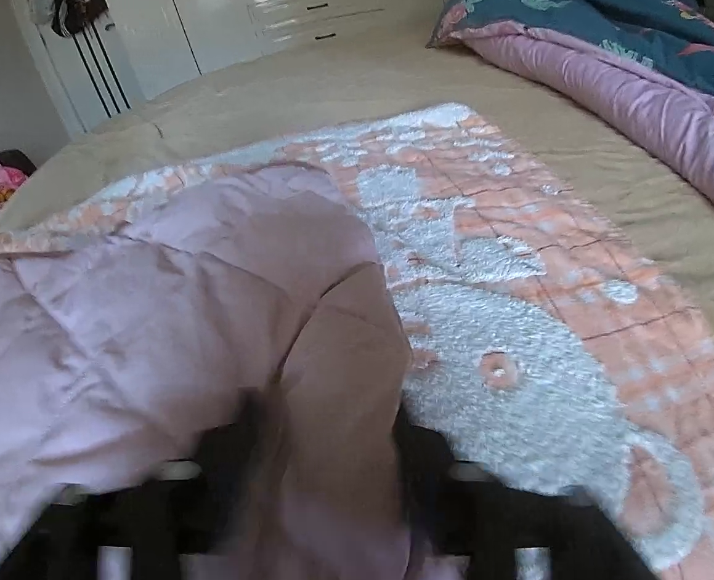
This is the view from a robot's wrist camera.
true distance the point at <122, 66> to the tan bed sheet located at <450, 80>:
2734 mm
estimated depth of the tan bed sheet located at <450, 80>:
592 mm
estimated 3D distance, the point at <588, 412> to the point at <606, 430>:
14 mm
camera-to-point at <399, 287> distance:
242 mm
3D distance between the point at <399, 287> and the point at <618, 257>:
168 mm
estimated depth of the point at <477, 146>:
369 mm
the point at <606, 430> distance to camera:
149 mm
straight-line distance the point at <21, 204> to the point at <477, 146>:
1022 mm
